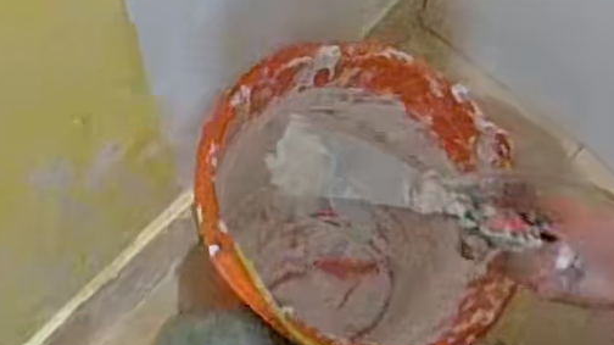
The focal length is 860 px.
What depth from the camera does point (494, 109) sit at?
0.984m

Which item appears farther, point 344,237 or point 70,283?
point 344,237

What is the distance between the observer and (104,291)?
0.785 m

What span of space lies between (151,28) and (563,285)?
335 millimetres

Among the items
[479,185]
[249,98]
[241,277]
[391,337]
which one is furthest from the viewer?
[391,337]

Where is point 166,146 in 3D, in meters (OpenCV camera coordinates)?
(-0.112, -0.020, 0.678)

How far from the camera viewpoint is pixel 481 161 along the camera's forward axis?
756mm

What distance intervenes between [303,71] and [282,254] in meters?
0.205

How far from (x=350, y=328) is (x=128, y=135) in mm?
346

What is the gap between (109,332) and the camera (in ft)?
2.792

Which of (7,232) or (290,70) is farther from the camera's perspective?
(290,70)

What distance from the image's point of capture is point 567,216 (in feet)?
1.862

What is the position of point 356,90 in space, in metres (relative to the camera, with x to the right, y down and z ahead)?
(0.046, -0.076, 0.800)

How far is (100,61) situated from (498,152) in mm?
380

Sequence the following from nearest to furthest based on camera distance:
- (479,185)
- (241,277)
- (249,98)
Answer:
1. (479,185)
2. (241,277)
3. (249,98)

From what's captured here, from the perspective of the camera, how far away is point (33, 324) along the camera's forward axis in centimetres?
71.9

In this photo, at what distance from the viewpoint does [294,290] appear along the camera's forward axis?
86.2cm

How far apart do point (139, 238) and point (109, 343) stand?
0.475ft

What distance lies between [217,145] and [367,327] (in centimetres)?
27.9

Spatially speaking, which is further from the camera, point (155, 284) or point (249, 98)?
point (155, 284)

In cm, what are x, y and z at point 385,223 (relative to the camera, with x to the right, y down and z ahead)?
(8.1, 5.3, 89.7)

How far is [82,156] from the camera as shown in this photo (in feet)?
1.937

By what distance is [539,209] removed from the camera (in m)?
0.575
